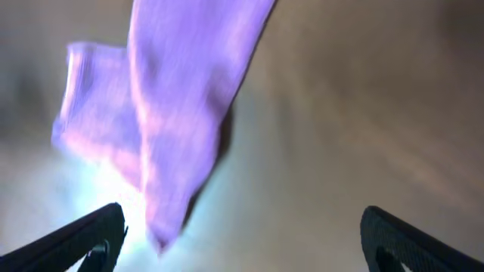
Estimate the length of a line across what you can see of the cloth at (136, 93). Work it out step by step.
Real size ≈ 16.9 cm
Edges: (68, 69), (219, 124)
Size in the image = √((219 - 68)² + (124 - 69)²) = 161 px
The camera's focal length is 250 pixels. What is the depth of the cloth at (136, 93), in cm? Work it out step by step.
Distance = focal length · real size / size in the image = 250 · 16.9 / 161 = 26.2 cm
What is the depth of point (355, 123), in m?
0.23
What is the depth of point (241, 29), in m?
0.22
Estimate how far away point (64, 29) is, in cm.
24.6
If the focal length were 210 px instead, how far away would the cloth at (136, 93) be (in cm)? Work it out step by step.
Distance = focal length · real size / size in the image = 210 · 16.9 / 161 = 22.0 cm
